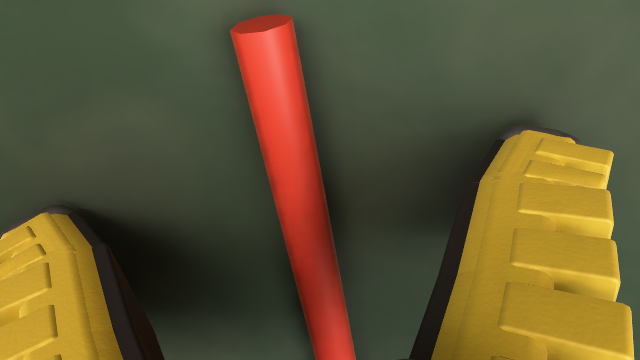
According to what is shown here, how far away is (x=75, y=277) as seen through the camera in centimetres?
8.8

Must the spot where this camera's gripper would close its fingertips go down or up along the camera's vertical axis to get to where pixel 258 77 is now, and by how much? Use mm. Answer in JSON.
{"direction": "up", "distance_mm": 31}

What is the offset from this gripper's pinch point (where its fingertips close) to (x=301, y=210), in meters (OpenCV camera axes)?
(0.002, -0.005, -0.011)

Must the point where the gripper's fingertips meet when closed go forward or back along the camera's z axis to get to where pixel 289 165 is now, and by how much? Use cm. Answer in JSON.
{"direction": "back", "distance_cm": 1.7}

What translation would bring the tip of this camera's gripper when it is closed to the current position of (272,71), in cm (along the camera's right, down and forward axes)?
(-0.3, -3.2, -2.9)

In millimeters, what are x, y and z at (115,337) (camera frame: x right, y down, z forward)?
(-33, 26, 77)

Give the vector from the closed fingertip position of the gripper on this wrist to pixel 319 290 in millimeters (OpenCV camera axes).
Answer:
(6, 17, 3)

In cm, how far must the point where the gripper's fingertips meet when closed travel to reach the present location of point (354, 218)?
1.7

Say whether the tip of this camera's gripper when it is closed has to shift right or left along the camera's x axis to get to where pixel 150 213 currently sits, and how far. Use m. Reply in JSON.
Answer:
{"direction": "left", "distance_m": 0.036}

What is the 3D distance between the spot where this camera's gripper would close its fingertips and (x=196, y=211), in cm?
2.5

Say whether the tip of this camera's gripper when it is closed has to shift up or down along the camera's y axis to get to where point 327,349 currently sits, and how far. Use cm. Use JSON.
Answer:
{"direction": "down", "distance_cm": 3.7}

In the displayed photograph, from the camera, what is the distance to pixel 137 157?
110mm

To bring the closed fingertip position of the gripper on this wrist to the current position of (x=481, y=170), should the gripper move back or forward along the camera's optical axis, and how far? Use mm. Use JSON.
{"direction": "back", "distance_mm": 18}

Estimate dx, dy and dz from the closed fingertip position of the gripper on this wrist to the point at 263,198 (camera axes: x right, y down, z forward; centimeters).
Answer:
(-0.8, -0.7, 0.1)

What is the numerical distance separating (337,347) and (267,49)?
0.284 feet

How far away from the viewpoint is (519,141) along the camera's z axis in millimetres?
102

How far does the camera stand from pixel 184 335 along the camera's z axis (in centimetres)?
14.4

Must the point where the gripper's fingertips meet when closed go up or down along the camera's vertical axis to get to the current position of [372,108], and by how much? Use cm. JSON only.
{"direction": "up", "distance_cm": 2.8}
